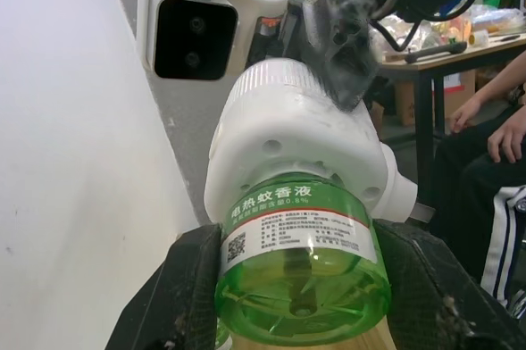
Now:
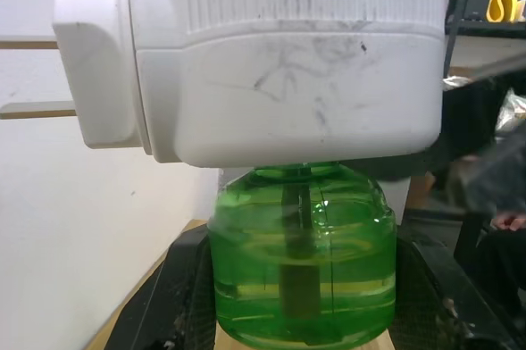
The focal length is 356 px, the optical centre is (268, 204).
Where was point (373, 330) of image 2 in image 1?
on the gripper
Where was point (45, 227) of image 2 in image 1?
[75, 291]
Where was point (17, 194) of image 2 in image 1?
[48, 276]
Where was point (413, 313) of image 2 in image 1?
on the gripper
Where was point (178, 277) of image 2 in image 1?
on the gripper
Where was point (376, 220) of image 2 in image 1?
moved
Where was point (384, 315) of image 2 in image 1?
on the gripper
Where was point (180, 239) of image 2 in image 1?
on the gripper
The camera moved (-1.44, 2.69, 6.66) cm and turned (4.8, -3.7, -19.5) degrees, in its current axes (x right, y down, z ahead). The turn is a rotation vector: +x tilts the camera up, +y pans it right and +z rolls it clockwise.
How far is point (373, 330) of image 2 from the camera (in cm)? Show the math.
Match in image 1: it moves with the camera, so can't triangulate
Depth by eye ~ 7.3 cm
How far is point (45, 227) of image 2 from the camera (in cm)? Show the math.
Match in image 1: (75, 291)
Lens distortion: small
Without the rotation = (75, 291) rotated by (-4.8, 3.7, 19.5) degrees = (78, 254)
Disparity in x = 78 - 45 = 33 px
Pixels from centre = 78 - 268 = -190 px
Depth = (focal length * move right - pixels from centre * move ahead) / disparity = (356 * (-1.44) - (-190) * 6.66) / 33 = (-512.64 - (-1265.4)) / 33 = 752.76 / 33 = 22.8 cm
